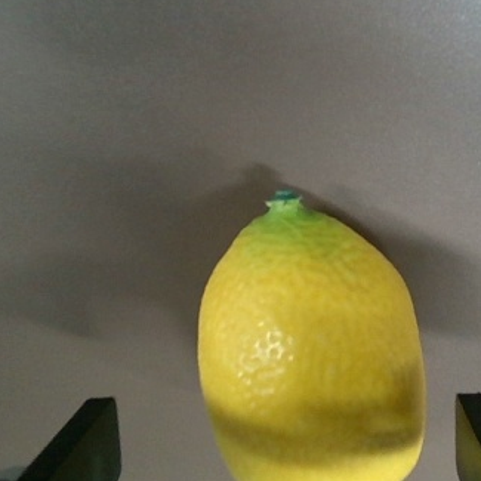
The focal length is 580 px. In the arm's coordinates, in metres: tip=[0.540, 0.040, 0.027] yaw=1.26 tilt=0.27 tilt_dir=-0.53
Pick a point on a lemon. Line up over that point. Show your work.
Lemon: at (311, 363)
Where the gripper would land: (288, 403)
Gap right in the picture: about 0.009 m
Gap up in the picture: about 0.034 m
Picture right, in the arm's axes = (cos(yaw), sin(yaw)) = (cos(1.26), sin(1.26)) = (0.306, 0.952)
Picture up, in the arm's axes = (-sin(yaw), cos(yaw)) = (-0.952, 0.306)
Move = gap right * picture right + gap up * picture up = 0.009 * (0.306, 0.952) + 0.034 * (-0.952, 0.306) = (-0.030, 0.019) m
Goal = tip + move = (0.540, 0.040) + (-0.030, 0.019) = (0.510, 0.059) m
Distance to move = sqrt((-0.030)^2 + 0.019^2) = 0.036 m
Lined up before the move (within 0.02 m)? 0.036 >= 0.02, so no
